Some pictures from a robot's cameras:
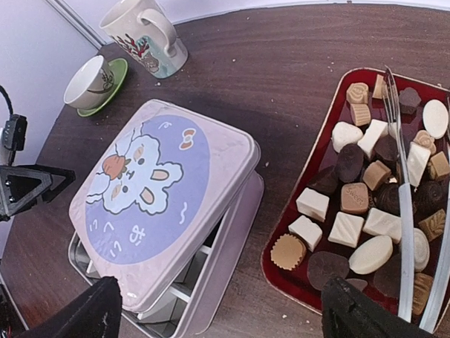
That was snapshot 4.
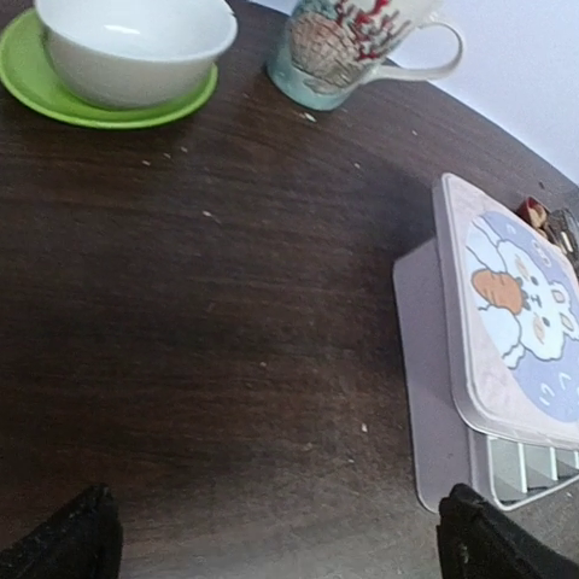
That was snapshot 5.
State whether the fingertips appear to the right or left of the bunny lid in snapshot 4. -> right
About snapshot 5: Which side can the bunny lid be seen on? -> right
